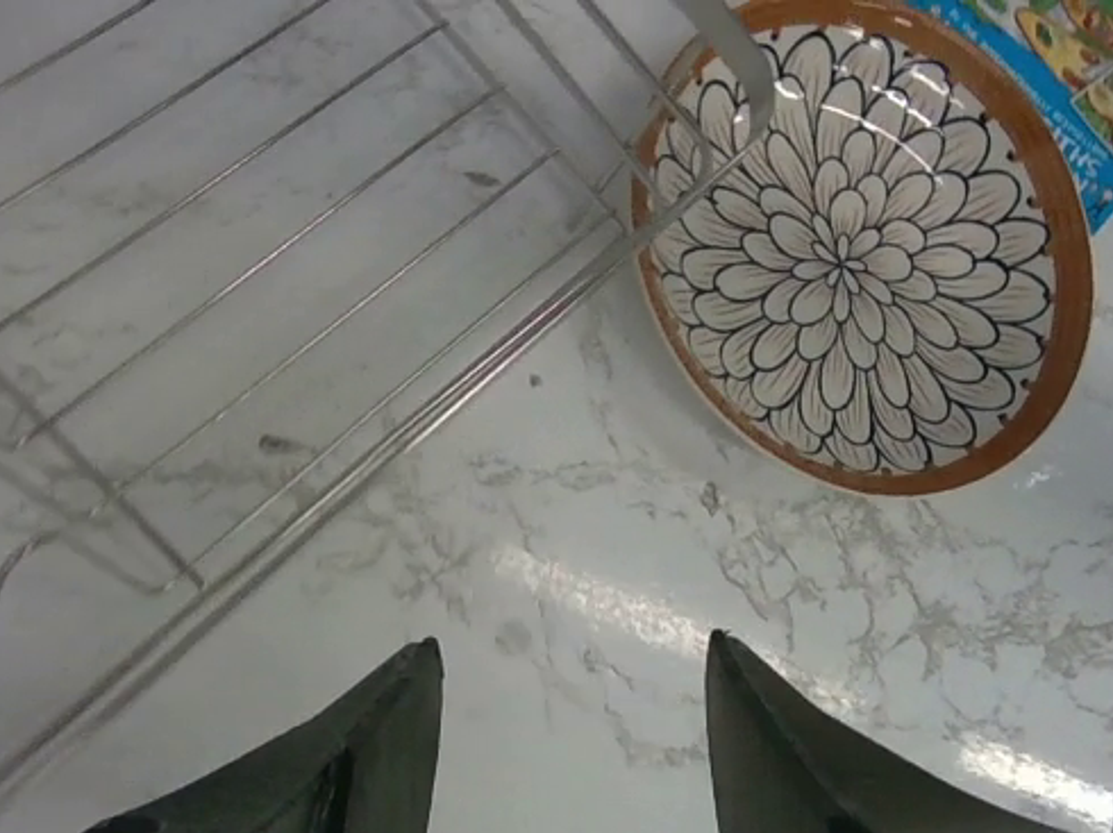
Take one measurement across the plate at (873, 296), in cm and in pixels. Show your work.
Physical size ~ 16.5 cm
Edges: (718, 184), (1087, 333)
Size in the image = sqrt((1087 - 718)**2 + (333 - 184)**2) = 398 px
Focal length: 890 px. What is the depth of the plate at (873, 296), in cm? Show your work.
Distance = focal length * physical size / size in the image = 890 * 16.5 / 398 = 36.9 cm
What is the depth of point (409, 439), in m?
0.320
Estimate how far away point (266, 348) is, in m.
0.310
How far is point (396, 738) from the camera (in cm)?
11.2
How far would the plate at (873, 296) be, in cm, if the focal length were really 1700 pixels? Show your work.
Distance = focal length * physical size / size in the image = 1700 * 16.5 / 398 = 70.5 cm
